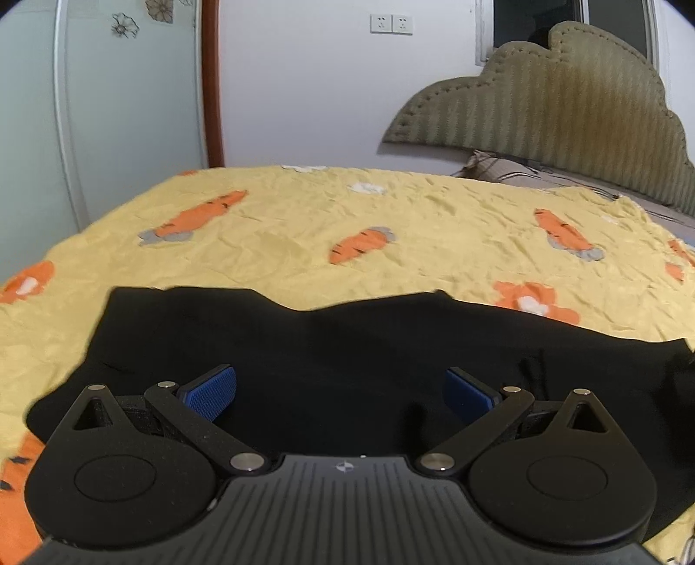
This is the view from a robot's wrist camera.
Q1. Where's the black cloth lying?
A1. The black cloth is on top of the yellow patterned bedspread.

Q2. what depth is the surface at x=358, y=121 at
Report lengths in cm. Number only.
A2. 123.6

Q3. Given 200 cm, is the surface at x=583, y=167 nearer the camera than that?
A3. yep

Q4. For the yellow carrot-print bedspread located at x=391, y=226 and the surface at x=407, y=393, how much farther from the camera is the first in cm? Number only.
A4. 23.0

Q5. Work out how far the surface at x=265, y=335 is from the camera's viewpoint. Report lengths in cm. Number only.
A5. 21.5

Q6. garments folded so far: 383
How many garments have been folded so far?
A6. 383 garments

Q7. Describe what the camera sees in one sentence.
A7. A two-fingered black gripper is in front of a bed with a yellow orange-patterned cover and a black garment or cloth spread on it, with a padded headboard, a pale wall and frosted panels behind.

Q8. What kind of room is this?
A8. A bedroom

